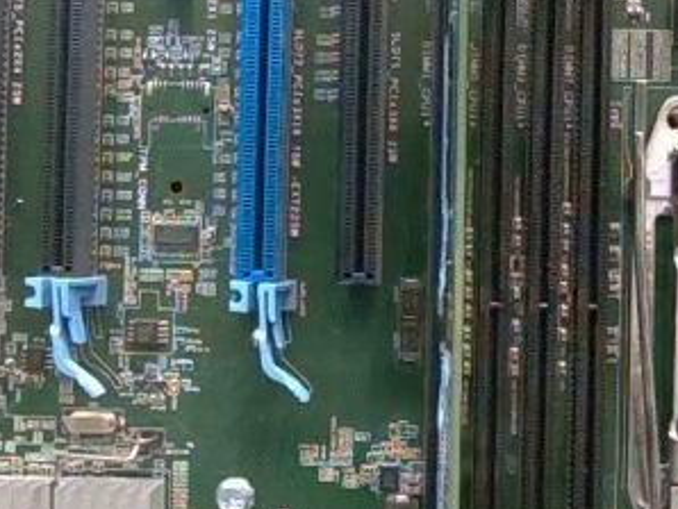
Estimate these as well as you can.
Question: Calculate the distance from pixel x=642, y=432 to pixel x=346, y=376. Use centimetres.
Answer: 6.4 cm.

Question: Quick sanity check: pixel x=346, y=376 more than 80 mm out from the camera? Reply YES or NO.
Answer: YES.

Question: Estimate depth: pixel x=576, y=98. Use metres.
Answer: 0.187 m.

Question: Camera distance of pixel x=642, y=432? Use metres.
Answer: 0.183 m.

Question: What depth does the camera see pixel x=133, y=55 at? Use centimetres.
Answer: 19.8 cm.

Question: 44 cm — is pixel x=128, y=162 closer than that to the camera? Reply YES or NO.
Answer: YES.

